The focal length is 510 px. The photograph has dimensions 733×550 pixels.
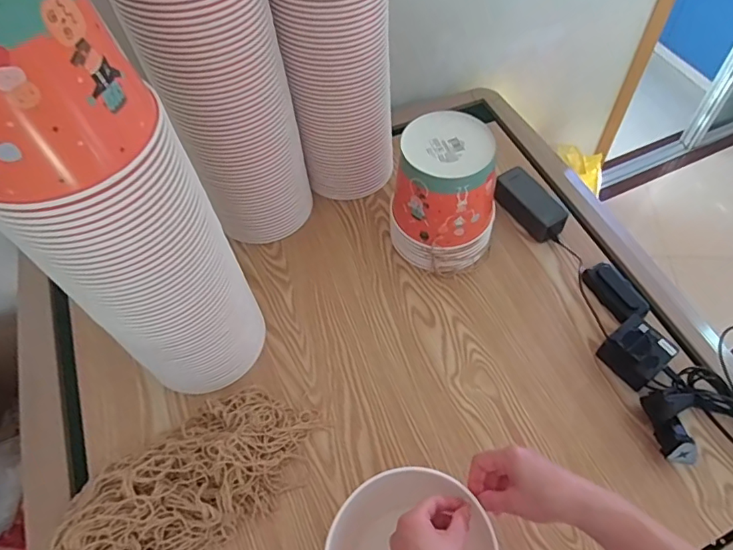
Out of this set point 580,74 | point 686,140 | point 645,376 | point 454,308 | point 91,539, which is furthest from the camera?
point 686,140

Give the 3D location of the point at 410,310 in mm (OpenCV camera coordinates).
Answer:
(69, 54, 770)

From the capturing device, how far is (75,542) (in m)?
0.577

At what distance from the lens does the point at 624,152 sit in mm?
2048

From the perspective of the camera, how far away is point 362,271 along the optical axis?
81.2cm

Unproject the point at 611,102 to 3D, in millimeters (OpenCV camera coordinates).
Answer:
(692, -486, 1375)

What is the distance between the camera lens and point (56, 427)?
0.712 metres

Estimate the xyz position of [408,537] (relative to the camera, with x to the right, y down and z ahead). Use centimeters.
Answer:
(3.8, 23.2, 44.8)

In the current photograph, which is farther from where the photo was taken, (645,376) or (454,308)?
(454,308)

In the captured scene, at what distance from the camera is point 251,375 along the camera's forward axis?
72.6 centimetres

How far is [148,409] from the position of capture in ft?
2.341

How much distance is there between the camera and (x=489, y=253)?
81.7 centimetres

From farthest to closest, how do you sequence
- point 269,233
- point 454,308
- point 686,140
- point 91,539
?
point 686,140 > point 269,233 > point 454,308 > point 91,539

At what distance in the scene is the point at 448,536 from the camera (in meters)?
0.450

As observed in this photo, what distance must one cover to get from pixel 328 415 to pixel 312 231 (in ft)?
1.042

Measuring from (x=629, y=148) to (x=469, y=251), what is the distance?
1648 millimetres

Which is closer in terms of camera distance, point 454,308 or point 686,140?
point 454,308

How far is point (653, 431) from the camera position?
2.097 ft

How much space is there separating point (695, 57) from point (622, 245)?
6.038ft

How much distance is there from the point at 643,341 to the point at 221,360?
0.562m

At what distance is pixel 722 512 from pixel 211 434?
25.03 inches

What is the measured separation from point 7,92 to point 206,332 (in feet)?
1.090

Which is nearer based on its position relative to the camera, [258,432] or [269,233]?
[258,432]
